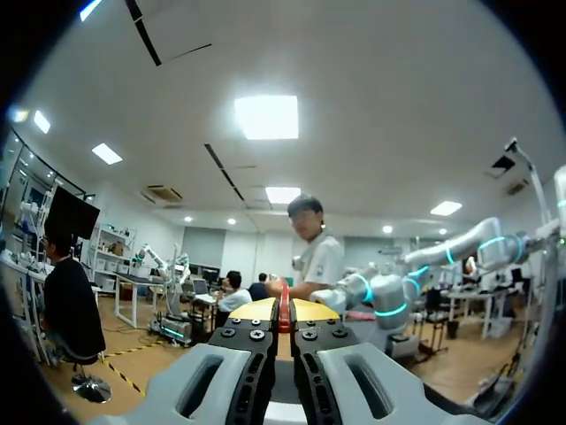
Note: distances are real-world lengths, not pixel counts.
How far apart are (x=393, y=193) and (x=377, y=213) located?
1.011m

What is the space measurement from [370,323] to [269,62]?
2475mm

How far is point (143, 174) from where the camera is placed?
273.0 cm

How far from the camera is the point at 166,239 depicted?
4.878 meters

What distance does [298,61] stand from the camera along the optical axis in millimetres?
1098

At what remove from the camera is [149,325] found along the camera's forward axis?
186.9 cm

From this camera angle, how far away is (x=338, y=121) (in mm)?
1729

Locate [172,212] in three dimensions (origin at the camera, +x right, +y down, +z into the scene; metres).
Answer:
(-3.162, -0.170, 4.453)

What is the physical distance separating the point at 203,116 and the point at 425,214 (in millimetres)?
5018

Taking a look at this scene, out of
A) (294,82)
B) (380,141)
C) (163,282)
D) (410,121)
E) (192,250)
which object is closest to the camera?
(294,82)

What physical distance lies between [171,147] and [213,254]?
3574mm

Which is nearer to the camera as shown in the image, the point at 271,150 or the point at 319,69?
the point at 319,69

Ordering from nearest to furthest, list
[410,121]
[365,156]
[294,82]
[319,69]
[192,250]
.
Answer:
[319,69]
[294,82]
[410,121]
[365,156]
[192,250]

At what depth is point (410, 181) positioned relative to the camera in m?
2.609

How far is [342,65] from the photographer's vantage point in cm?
109.2

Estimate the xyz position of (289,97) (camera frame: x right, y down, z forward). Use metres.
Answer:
(0.021, -1.084, 1.425)

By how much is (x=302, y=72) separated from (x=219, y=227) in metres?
4.599

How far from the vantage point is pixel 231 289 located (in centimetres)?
207.8

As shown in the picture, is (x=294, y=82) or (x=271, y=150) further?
(x=271, y=150)

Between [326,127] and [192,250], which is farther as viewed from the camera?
[192,250]

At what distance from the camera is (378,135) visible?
181.4 cm

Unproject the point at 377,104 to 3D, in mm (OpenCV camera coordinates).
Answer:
(869, -1113, 1411)

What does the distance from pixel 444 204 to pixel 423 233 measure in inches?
77.09
